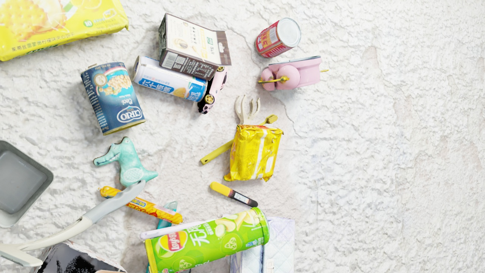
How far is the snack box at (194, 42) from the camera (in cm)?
66.6
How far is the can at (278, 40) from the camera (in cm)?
77.2
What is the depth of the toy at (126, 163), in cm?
61.8
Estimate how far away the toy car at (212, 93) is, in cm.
70.5
